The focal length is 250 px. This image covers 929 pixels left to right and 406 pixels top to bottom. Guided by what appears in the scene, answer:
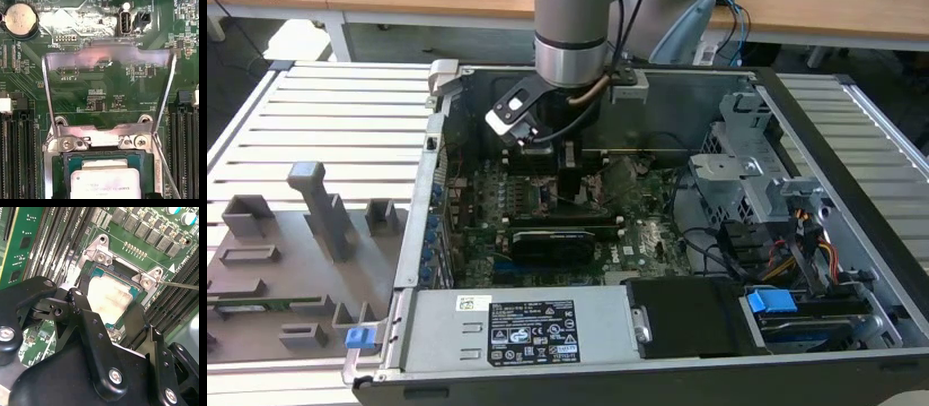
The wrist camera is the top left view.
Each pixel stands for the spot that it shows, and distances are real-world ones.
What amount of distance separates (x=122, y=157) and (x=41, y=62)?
0.262ft

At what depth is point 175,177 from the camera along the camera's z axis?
0.537 ft

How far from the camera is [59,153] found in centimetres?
15.8

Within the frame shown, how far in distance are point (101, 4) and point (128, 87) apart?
2.26 inches

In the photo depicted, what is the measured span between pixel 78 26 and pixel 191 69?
79 millimetres

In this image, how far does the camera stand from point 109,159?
0.16 metres

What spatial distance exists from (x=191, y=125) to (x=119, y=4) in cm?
9.2

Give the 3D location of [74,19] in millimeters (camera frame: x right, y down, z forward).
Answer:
(-17, -52, 164)

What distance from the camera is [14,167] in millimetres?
156

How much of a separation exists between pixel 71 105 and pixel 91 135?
0.077 ft

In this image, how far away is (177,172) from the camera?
0.16m

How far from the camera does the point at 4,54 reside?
160mm

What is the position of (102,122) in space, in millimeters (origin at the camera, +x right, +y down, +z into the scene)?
(2, 15, 163)

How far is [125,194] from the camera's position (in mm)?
153

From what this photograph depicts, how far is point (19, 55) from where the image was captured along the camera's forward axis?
0.16m

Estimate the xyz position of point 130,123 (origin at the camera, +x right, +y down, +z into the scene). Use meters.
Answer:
(0.020, 0.016, 0.162)

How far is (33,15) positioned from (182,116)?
0.375ft

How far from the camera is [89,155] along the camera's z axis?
0.514 ft
